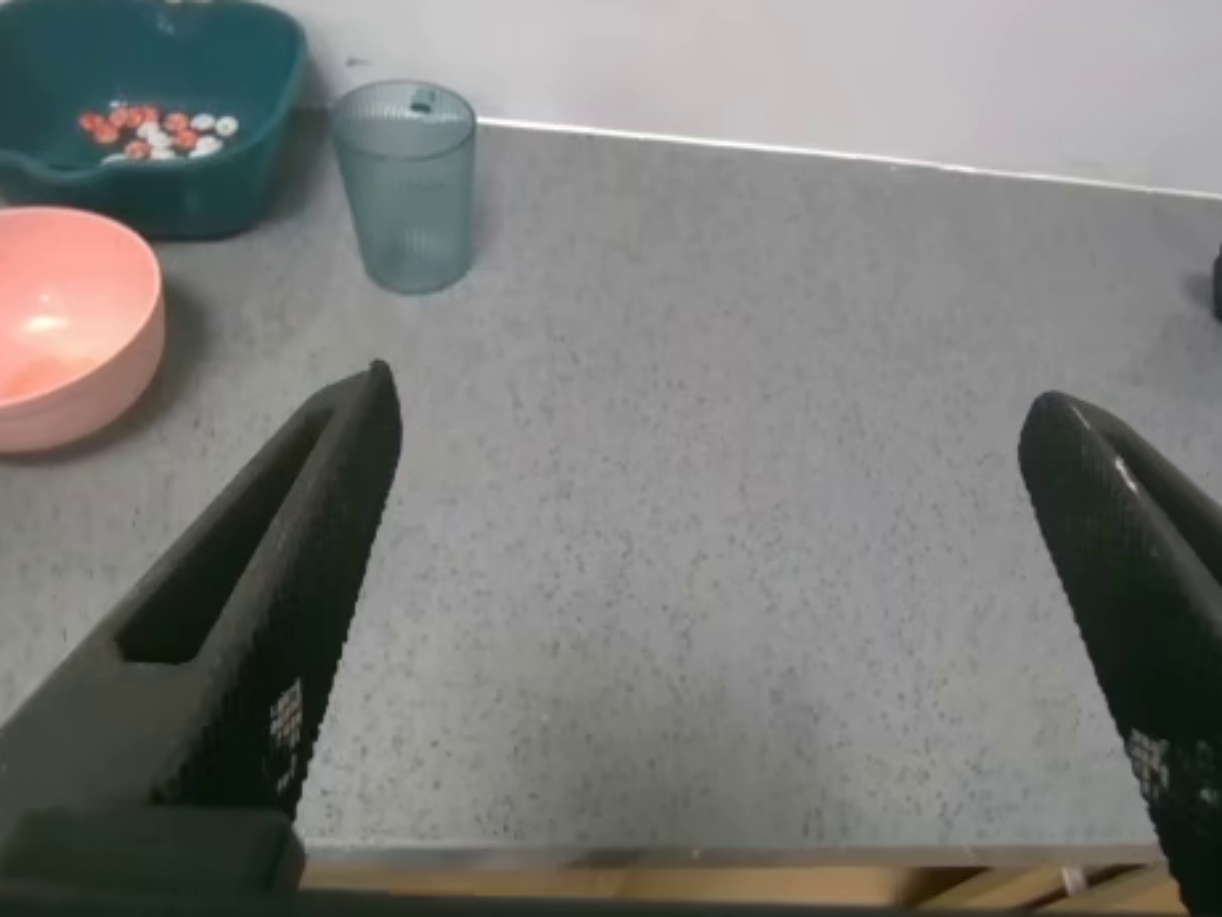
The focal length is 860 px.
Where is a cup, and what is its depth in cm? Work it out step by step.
Position in the image: (406, 181)
Opposite edges: (402, 80), (402, 292)
Size in the image = 292 - 80 = 212 px
True size ~ 13.1 cm
Distance from the camera = focal length * true size / size in the image = 860 * 13.1 / 212 = 53.1 cm
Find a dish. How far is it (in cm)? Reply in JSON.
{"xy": [110, 109], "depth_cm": 63.1}
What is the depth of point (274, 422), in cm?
48.9
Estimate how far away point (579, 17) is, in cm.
64.7
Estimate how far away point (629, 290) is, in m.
0.598
